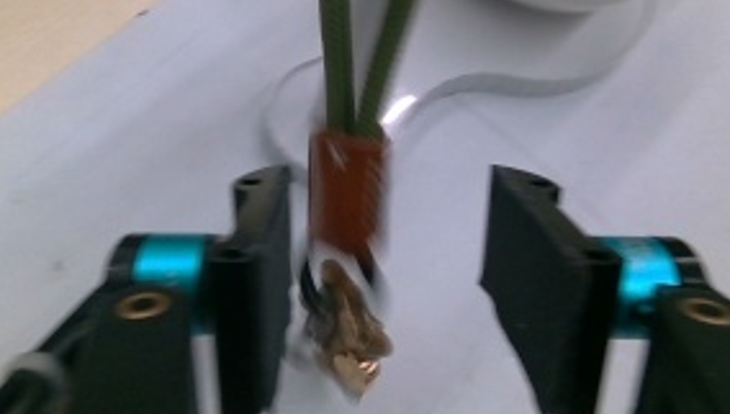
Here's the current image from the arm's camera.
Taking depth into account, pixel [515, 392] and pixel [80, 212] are 18.5 cm apart.
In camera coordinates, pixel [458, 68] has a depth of 25.8 cm.
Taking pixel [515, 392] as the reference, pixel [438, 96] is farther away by 3.6 cm.
